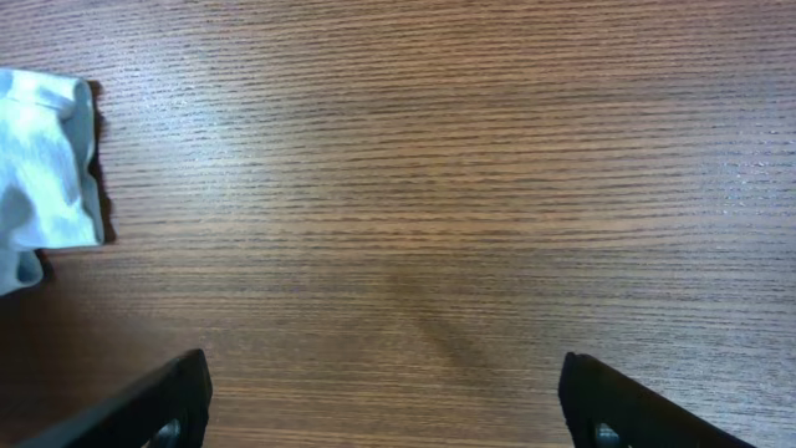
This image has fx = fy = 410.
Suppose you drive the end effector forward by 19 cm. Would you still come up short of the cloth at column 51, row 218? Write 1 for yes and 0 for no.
0
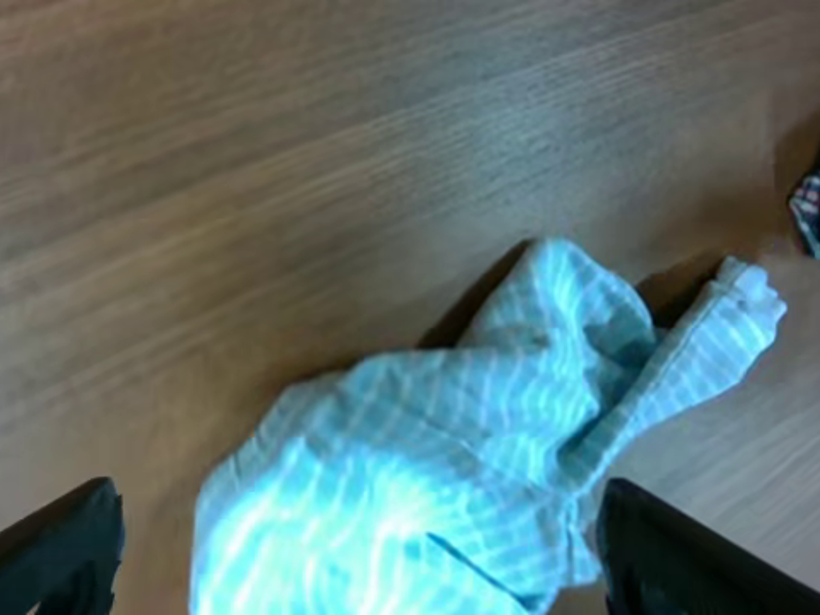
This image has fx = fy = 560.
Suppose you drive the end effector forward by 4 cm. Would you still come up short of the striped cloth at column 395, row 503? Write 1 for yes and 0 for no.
1
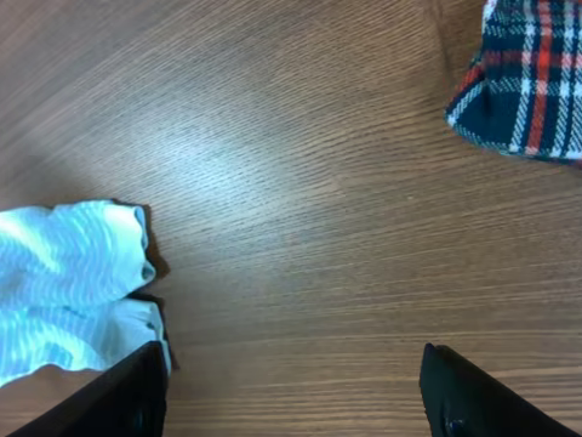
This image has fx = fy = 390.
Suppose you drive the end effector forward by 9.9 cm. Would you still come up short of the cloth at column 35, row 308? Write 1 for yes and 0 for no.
1
